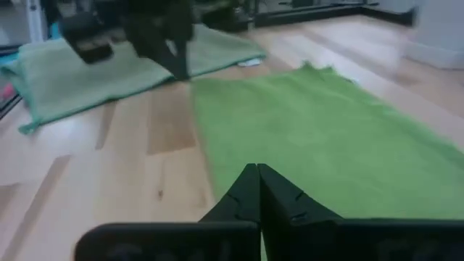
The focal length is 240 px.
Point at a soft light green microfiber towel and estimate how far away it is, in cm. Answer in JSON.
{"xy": [295, 120], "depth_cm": 24.6}
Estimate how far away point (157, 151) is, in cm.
22.2
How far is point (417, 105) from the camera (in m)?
0.254
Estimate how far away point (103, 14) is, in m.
0.226
